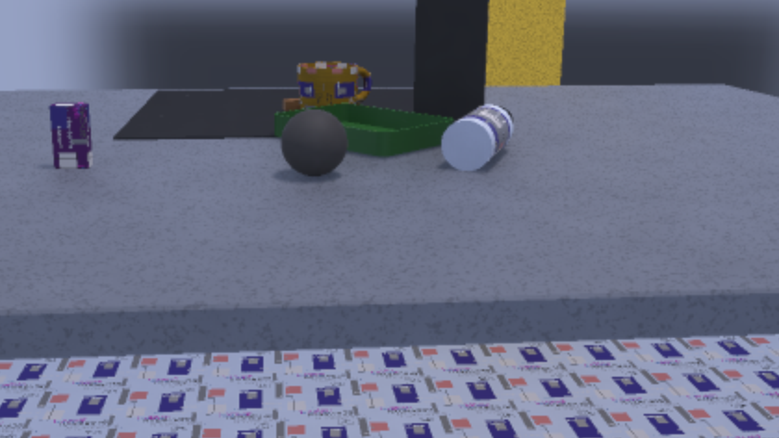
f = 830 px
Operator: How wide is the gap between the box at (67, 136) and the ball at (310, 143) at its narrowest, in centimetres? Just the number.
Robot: 17
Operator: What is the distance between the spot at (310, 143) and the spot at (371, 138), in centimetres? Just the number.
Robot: 12
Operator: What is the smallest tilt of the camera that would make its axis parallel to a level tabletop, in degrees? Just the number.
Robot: 16
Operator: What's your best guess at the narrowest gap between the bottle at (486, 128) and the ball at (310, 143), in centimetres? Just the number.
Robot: 9
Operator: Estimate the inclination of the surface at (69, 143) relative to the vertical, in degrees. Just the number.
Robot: 0
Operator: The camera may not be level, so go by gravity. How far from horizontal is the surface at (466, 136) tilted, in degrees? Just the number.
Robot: 90
